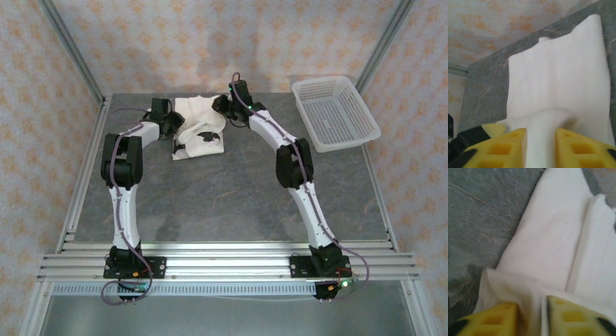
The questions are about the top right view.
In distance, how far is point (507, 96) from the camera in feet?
1.000

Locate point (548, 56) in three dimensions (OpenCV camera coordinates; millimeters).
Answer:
(30, -48, 238)

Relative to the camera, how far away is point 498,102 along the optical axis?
1.101 ft

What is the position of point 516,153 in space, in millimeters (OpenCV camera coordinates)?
(-7, 31, 61)

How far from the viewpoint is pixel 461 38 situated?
34.9cm

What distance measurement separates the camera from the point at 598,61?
0.173 meters

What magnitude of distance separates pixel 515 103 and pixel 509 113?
0.091 ft

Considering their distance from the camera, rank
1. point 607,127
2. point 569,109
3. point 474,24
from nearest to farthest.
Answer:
point 607,127, point 569,109, point 474,24

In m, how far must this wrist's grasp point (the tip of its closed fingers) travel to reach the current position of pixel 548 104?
0.125

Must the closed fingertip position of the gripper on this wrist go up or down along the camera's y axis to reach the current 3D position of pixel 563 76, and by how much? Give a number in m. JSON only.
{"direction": "up", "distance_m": 0.046}

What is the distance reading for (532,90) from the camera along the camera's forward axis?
10.05 inches

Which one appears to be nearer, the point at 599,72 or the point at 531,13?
the point at 599,72

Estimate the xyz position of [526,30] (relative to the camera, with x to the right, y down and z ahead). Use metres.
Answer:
(-0.010, -0.111, 0.285)

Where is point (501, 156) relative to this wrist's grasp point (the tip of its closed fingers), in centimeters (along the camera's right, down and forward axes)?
(-2.0, -0.3, -3.4)

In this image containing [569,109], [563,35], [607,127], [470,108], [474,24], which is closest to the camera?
[607,127]

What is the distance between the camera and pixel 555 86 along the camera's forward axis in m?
0.217

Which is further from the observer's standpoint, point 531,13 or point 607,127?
point 531,13

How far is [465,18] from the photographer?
27.0 centimetres

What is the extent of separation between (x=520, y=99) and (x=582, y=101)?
13.0 centimetres

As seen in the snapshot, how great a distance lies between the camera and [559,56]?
0.223 meters

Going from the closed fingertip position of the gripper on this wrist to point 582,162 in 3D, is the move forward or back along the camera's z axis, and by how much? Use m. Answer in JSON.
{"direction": "back", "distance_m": 0.038}

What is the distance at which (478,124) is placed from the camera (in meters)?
0.392

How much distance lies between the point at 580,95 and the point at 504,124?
159 millimetres

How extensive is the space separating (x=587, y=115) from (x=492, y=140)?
134 millimetres

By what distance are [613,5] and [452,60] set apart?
53.0 cm

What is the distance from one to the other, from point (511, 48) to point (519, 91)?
0.401 feet

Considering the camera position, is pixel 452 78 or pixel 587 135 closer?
pixel 587 135
